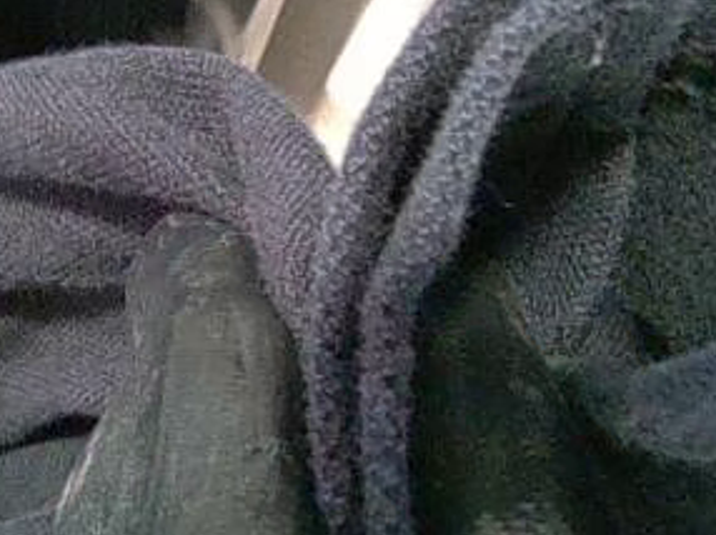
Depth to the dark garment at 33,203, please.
10.9 cm
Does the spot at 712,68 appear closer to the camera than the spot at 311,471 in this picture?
nope
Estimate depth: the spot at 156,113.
10.0 cm
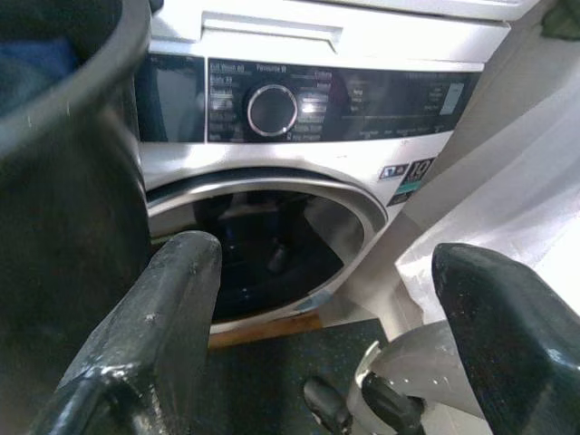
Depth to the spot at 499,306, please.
7.0 cm
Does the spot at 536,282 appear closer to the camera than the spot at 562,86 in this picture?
yep
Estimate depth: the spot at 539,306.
6.4 cm
